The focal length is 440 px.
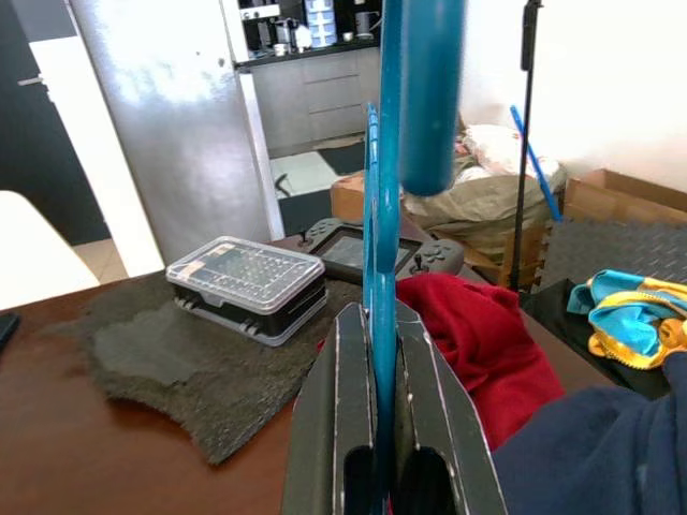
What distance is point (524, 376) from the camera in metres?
0.311

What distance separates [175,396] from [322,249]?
244mm

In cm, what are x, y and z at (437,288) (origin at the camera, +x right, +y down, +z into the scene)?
(6.8, 2.6, 33.3)

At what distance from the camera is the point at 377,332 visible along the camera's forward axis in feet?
0.268

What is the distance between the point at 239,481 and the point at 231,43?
1.476 metres

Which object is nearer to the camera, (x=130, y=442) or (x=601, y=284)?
(x=130, y=442)

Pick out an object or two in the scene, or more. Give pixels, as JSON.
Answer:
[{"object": "hanger", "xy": [381, 215]}]

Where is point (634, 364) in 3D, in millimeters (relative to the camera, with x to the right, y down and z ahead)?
(290, 112, 444)

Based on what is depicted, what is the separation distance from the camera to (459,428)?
6.8cm

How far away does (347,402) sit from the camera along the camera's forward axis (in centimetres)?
7.2

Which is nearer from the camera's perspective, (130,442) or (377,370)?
(377,370)

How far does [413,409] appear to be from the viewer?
2.74 inches

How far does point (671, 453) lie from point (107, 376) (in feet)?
1.319

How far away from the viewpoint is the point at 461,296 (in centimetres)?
32.2

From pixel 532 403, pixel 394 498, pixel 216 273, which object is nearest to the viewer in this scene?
pixel 394 498

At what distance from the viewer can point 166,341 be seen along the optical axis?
0.422 meters

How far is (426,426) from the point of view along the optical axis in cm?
6.7

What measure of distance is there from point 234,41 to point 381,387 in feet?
5.265
